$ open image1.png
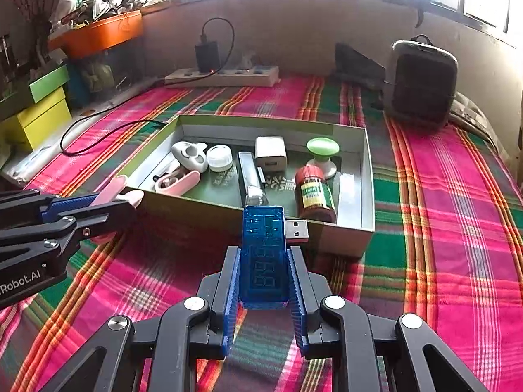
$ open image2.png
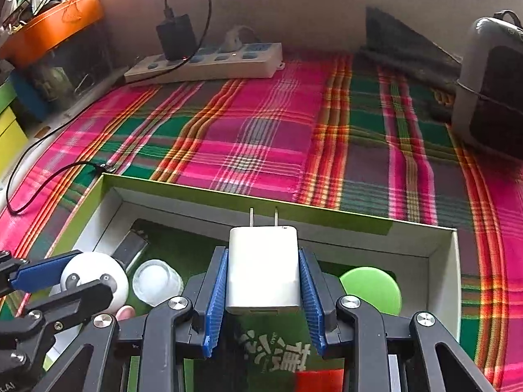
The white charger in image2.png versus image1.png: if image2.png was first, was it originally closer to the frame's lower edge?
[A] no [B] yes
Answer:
[B]
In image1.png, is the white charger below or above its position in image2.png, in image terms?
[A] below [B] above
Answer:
[B]
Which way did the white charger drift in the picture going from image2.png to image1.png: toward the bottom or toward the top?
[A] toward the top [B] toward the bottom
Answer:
[A]
